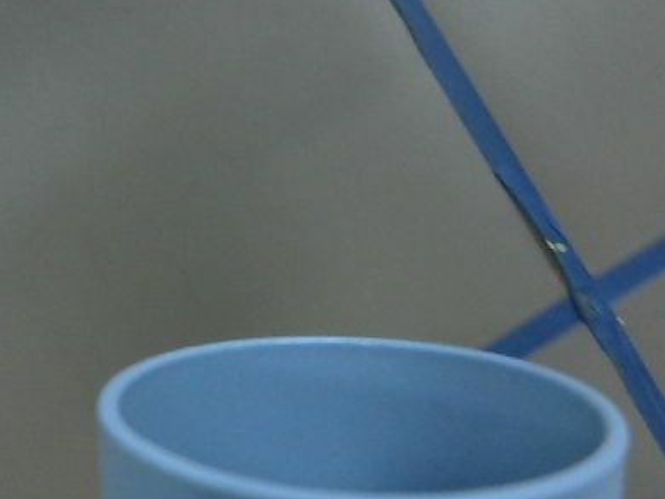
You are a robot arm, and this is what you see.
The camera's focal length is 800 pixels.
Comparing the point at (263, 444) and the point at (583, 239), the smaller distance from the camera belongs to the point at (263, 444).
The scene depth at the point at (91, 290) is 9 inches.
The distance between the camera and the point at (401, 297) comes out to 10 inches.
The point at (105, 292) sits 9 inches from the camera.
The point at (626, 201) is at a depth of 11 inches.
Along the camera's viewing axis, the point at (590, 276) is 10 inches out.
